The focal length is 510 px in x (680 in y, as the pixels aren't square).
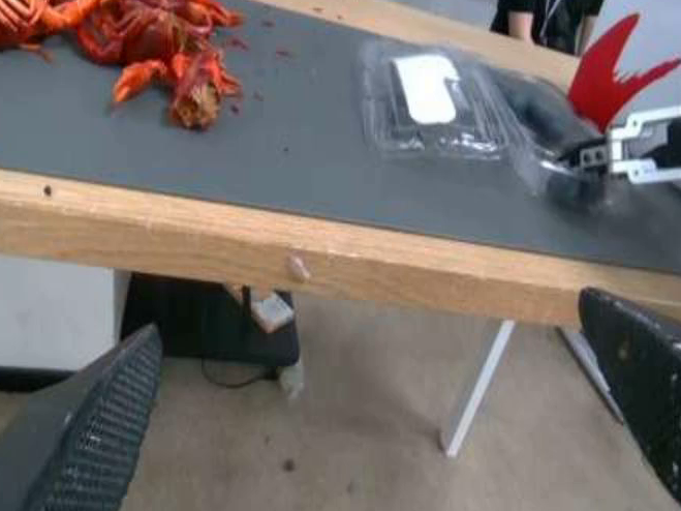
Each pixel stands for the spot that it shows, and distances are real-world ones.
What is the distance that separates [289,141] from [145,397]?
0.24 meters

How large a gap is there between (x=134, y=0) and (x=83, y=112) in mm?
124

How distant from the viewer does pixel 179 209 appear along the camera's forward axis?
24.7 centimetres

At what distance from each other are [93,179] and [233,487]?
90.3 cm

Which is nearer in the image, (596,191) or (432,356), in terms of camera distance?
(596,191)

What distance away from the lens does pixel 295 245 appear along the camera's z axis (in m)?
0.25

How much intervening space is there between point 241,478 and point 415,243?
2.972 ft

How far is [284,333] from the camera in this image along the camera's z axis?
1322 mm

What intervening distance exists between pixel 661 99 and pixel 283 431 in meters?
0.93

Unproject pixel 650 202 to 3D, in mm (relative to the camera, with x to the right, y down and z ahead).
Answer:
(264, -34, 437)

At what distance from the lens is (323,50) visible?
51.3 centimetres

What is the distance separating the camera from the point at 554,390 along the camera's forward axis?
1595 millimetres

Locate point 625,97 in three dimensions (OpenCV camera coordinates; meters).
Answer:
(0.294, -0.122, 0.531)

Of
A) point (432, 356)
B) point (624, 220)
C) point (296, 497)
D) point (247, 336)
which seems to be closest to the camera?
point (624, 220)

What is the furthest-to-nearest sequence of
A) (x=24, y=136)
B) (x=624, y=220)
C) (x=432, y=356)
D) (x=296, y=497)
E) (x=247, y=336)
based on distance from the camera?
(x=432, y=356) → (x=247, y=336) → (x=296, y=497) → (x=624, y=220) → (x=24, y=136)

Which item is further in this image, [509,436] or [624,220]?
[509,436]

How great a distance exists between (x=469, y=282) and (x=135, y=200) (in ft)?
0.58

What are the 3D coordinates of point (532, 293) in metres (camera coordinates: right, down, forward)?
(0.108, 0.016, 0.286)

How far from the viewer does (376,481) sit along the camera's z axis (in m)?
1.16

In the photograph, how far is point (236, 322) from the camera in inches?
51.17

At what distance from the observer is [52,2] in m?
0.37

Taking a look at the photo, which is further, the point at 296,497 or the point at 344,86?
the point at 296,497

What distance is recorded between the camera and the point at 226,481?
3.451 feet
